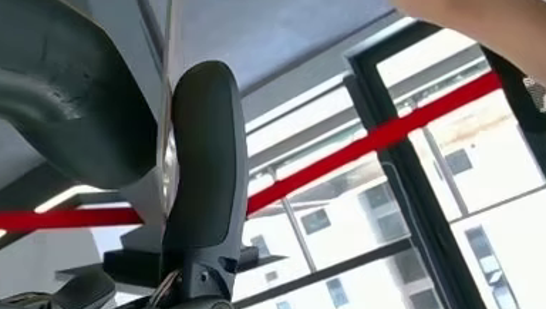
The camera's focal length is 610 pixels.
1. From the camera, how far is the surface at 302,134 (m)?
I'd say 4.07 m.
2. Looking from the camera, how much further away is the surface at 501,198 than the surface at 268,33 (m)?
Approximately 0.55 m.
3. Depth to the surface at 481,154, please. I need it in m.
I'd estimate 3.63 m.
4. Does the surface at 347,278 sit beyond the 7.5 m mark from the camera?
nope
5. i need the depth for the surface at 313,269
I need it in m.
Close to 3.97 m.
6. Please tell me the depth of the surface at 381,264 as seen from the camera. I need it in m.
Somewhere near 3.79 m.
